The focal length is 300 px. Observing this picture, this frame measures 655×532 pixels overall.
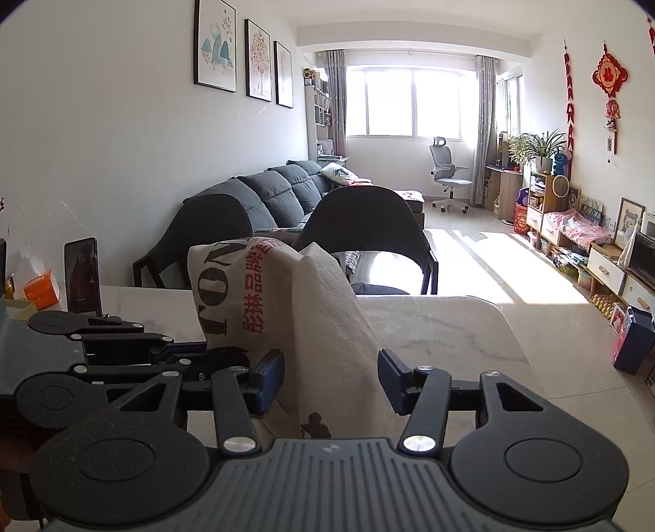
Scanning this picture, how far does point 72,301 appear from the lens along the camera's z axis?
0.397 metres

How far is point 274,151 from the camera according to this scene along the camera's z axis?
269.7 cm

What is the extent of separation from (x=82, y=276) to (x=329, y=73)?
192.48 inches

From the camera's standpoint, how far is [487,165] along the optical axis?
4.202m

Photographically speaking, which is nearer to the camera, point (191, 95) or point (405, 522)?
point (405, 522)

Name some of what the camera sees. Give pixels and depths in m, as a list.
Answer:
- shopping bag (229, 295): 0.185 m

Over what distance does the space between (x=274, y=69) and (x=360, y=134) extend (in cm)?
250.3

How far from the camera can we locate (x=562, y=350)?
1.367 m

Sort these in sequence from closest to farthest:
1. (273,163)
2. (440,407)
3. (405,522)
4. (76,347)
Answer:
(405,522)
(440,407)
(76,347)
(273,163)

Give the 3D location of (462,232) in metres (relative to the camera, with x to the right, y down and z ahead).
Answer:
(1.516, -0.582, 3.264)

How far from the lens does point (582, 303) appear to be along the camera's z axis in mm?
1750

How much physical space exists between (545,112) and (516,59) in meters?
0.940

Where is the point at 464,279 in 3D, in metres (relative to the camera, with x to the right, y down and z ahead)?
(1.056, -0.032, 2.258)

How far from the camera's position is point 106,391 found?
105 mm

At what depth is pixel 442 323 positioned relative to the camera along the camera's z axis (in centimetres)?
44.0

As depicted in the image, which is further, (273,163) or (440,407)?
(273,163)

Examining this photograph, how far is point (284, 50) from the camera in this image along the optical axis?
251.1cm

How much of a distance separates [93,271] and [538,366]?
1.810 metres
